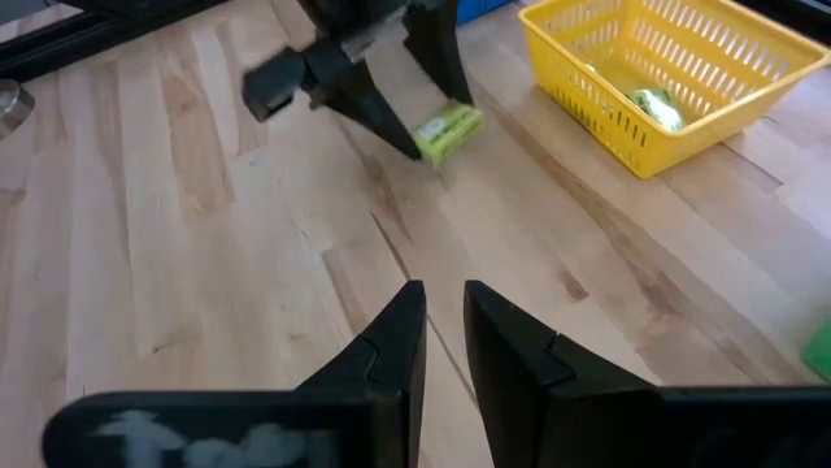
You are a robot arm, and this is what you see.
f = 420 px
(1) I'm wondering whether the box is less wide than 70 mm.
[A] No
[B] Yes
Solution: B
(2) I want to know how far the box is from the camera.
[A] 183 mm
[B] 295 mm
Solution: B
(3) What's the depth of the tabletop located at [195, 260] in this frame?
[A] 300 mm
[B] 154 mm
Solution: A
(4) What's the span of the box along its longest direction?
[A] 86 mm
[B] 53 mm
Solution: B
